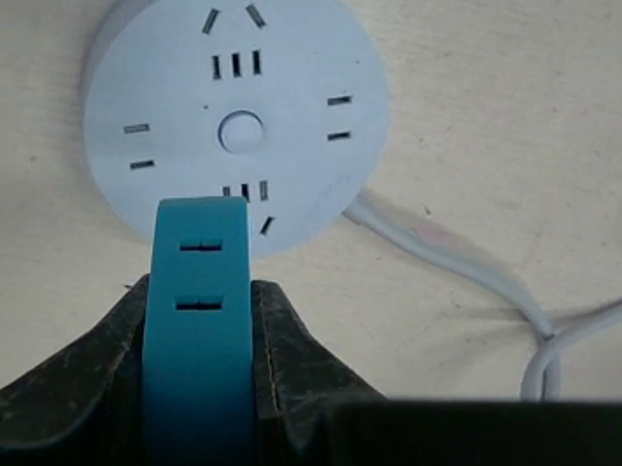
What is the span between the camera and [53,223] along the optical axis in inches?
9.86

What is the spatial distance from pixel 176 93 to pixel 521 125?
5.84 inches

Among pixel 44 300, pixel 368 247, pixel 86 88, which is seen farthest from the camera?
pixel 368 247

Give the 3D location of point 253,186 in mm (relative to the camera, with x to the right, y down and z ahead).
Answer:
(-20, -16, 233)

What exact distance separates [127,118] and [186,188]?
3.2 cm

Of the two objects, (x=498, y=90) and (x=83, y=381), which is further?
(x=498, y=90)

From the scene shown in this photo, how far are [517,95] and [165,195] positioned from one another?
0.478ft

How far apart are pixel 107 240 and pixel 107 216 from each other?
0.011 meters

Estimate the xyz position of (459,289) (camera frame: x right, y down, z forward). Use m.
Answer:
(0.068, 0.026, 0.327)

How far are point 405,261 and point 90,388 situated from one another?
0.234 meters

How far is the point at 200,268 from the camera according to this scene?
4.41 inches

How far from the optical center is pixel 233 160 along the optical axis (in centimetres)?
22.5

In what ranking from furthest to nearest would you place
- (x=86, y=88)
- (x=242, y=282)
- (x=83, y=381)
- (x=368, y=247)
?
(x=368, y=247) → (x=86, y=88) → (x=242, y=282) → (x=83, y=381)

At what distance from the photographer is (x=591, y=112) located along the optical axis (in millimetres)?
293

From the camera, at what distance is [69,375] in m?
0.089

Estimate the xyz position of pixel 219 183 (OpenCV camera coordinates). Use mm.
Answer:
(-31, -17, 228)

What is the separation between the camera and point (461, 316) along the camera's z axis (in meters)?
0.336

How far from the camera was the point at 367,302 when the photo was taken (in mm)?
315

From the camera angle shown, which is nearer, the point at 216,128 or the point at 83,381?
the point at 83,381

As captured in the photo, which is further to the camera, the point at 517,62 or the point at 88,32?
the point at 517,62

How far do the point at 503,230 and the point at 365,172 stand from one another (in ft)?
0.324

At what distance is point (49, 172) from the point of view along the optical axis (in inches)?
9.42

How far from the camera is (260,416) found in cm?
7.6
